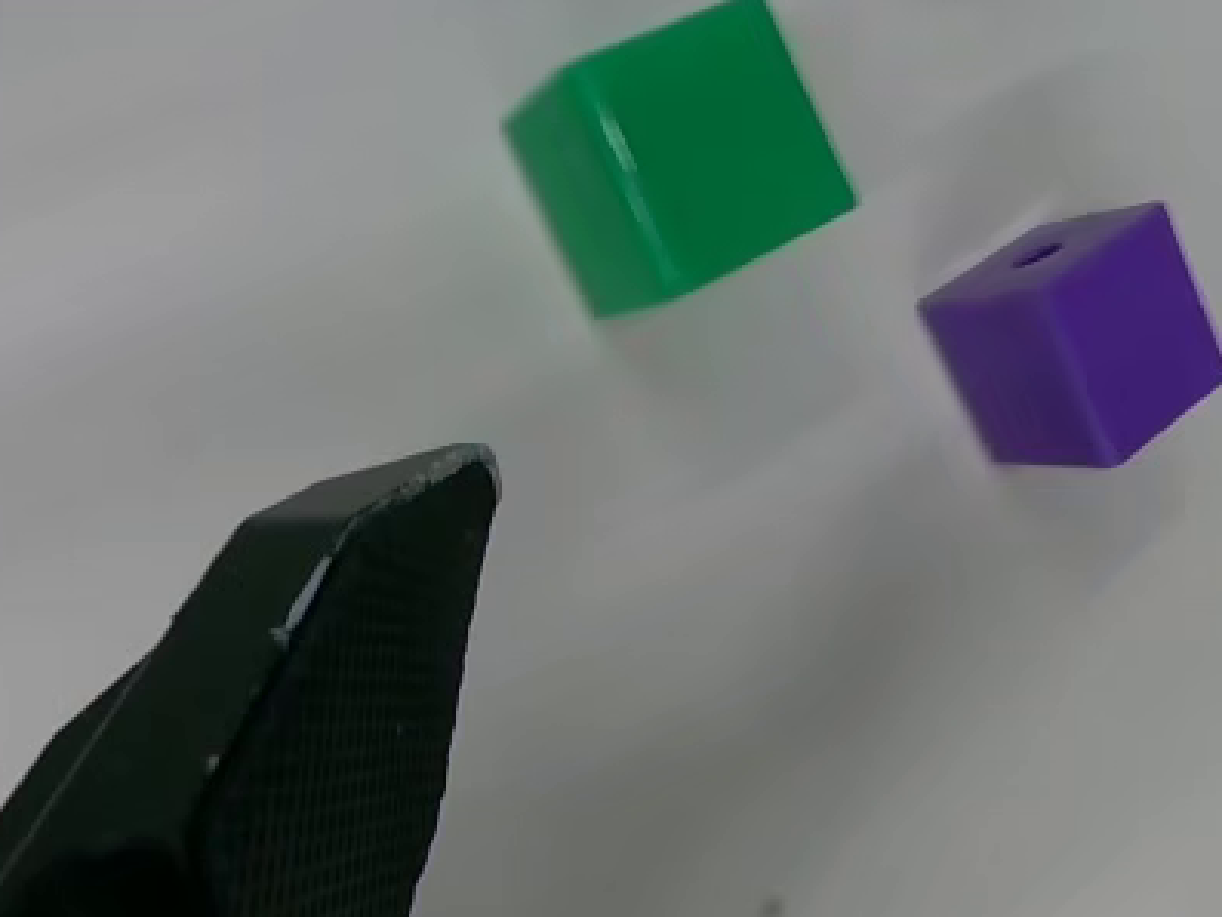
the purple block at (1075,333) how wide
In cm, please. Return JSON. Answer: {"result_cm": 3.7}
The dark green block at (687,152) width? In cm, please. Return JSON. Answer: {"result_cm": 3.7}
Which has the larger distance to the camera, the purple block at (1075,333) or the dark green block at (687,152)? Return JSON. Answer: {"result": "purple block"}
From the purple block at (1075,333), how far is the dark green block at (687,152)? In cm, please. Return JSON. Answer: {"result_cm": 6.0}
